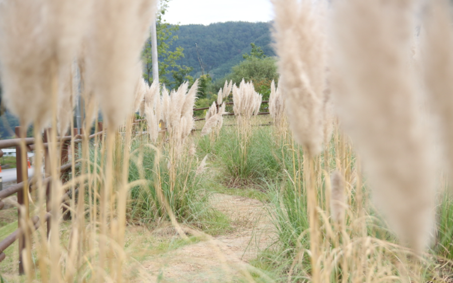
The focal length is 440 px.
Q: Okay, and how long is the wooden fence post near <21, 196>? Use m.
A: 1.25
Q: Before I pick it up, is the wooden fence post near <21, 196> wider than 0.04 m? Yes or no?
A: yes
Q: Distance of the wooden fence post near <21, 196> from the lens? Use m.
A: 3.79
